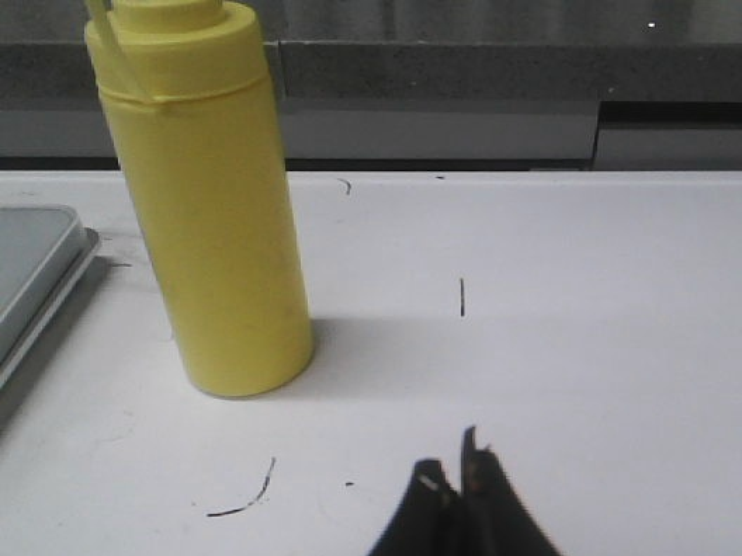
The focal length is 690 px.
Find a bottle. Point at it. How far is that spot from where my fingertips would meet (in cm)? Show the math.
Where the fingertips would meet: pixel (463, 510), depth ≈ 11.7 cm
Bottle: pixel (211, 211), depth ≈ 26.7 cm
Ahead = object depth − fingertip depth = 26.7 − 11.7 = 15.0 cm
Right of the fingertips ≈ -9.3 cm
Down from the fingertips ≈ -7.4 cm
Straight-line distance = √(ahead² + right² + down²) = √(15.0² + (-9.3)² + (-7.4)²) = 19.1 cm
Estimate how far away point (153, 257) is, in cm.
28.6
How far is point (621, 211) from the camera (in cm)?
48.0
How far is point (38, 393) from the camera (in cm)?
33.1
